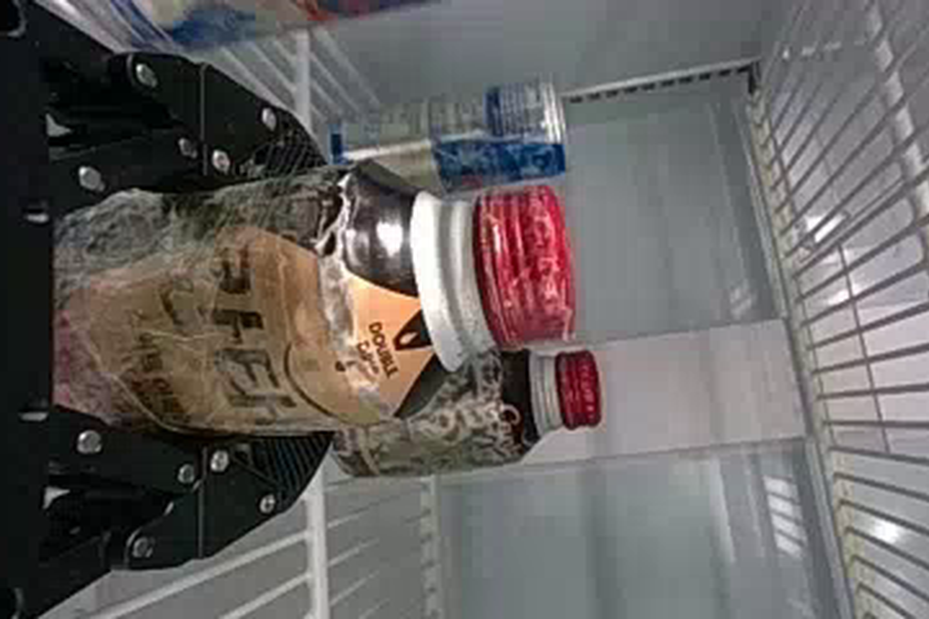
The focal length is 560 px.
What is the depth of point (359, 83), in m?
0.380
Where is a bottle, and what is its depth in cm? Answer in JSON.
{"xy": [279, 303], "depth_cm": 11.5}
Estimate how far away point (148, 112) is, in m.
0.114
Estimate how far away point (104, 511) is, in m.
0.105
